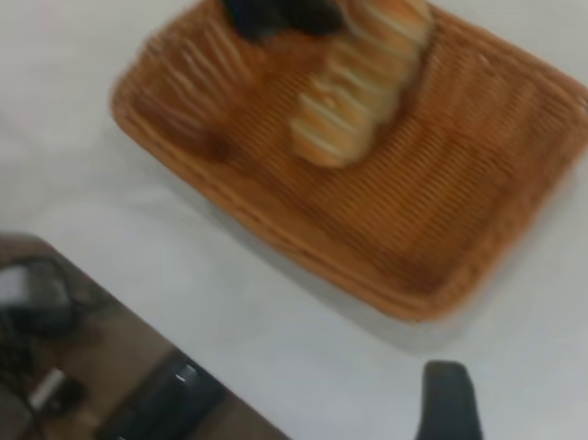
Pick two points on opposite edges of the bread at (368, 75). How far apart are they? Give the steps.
Real span: about 6.2 cm
Opposite edges: (326, 60), (403, 89)
Span in the image = sqrt((403 - 326)^2 + (89 - 60)^2) = 82 px
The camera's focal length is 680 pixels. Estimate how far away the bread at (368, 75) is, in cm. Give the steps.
Depth = focal length * real span / span in the image = 680 * 6.2 / 82 = 51.4 cm
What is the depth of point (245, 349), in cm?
49.0
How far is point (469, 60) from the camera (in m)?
0.478
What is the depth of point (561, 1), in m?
0.571
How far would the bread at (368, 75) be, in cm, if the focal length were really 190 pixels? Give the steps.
Depth = focal length * real span / span in the image = 190 * 6.2 / 82 = 14.4 cm
